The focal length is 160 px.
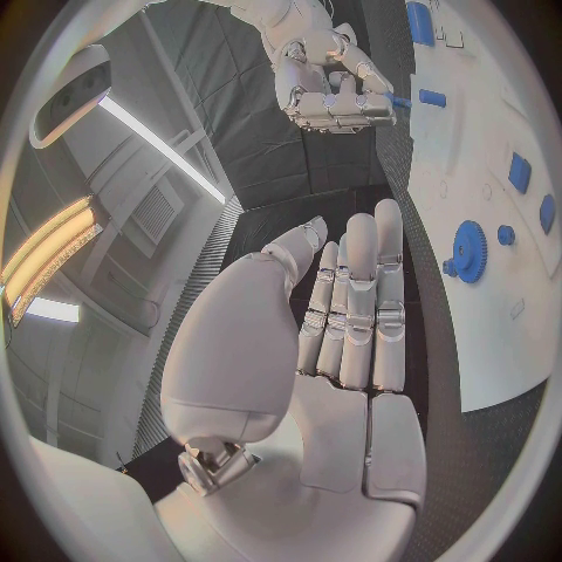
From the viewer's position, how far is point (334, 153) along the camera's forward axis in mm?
937

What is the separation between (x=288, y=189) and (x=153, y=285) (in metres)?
1.465

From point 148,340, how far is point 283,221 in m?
1.406

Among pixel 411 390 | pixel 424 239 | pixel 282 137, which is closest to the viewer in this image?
pixel 424 239

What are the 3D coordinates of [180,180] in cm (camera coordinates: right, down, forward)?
(-125.4, -98.8, 155.7)

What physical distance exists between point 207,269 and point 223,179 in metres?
1.365

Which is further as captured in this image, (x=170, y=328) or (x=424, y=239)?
(x=170, y=328)

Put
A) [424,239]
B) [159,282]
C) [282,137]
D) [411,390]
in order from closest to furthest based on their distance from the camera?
[424,239] < [411,390] < [282,137] < [159,282]

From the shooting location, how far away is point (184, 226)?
157.6cm

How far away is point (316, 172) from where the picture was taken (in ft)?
3.531

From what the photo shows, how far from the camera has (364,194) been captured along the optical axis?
1009 millimetres

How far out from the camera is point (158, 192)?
1.275 m

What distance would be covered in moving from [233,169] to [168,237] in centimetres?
93.6

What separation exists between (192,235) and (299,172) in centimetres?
121.2

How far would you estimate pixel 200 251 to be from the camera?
4.802 feet

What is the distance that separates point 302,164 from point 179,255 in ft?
4.369

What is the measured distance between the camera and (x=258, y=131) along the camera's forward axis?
0.940 metres

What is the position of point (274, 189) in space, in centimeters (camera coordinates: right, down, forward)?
(-7.9, -63.7, 127.3)

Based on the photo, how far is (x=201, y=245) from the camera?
58.87 inches

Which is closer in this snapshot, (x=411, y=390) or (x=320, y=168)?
(x=411, y=390)

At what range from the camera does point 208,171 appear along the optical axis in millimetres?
2012

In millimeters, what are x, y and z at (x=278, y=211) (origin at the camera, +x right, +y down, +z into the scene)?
(-48, -474, 1281)

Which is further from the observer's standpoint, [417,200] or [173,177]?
[173,177]
